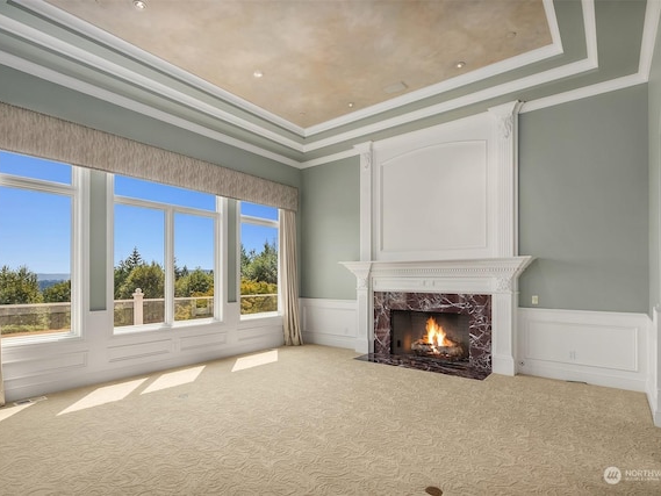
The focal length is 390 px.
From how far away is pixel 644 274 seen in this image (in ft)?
14.2

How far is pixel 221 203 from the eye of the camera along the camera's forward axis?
601 cm

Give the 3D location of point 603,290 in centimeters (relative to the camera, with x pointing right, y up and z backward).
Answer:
(310, -49, -452)

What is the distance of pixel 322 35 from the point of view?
3.76 meters

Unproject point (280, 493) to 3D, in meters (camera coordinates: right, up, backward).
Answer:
(-0.30, -1.46, -2.31)

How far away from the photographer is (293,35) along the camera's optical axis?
376cm

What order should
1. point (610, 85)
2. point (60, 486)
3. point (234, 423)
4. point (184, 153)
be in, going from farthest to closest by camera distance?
point (184, 153)
point (610, 85)
point (234, 423)
point (60, 486)

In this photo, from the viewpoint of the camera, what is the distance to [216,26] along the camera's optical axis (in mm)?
3585

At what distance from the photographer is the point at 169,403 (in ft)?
12.5

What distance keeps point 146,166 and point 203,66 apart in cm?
150

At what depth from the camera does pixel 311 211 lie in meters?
7.19

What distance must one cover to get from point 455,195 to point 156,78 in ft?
13.5

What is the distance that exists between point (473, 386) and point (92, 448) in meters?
3.75

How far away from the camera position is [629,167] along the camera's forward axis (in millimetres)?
4388

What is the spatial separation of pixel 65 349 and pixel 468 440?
418cm

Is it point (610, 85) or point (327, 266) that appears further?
point (327, 266)

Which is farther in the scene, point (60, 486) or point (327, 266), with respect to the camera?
point (327, 266)

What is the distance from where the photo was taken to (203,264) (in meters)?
5.81

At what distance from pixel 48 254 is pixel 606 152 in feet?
21.0

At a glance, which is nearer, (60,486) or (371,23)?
(60,486)

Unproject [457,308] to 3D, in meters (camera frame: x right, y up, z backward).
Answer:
(1.76, -0.84, -5.46)

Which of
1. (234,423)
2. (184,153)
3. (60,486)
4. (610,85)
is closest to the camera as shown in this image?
(60,486)

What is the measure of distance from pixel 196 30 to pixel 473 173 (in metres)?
3.82
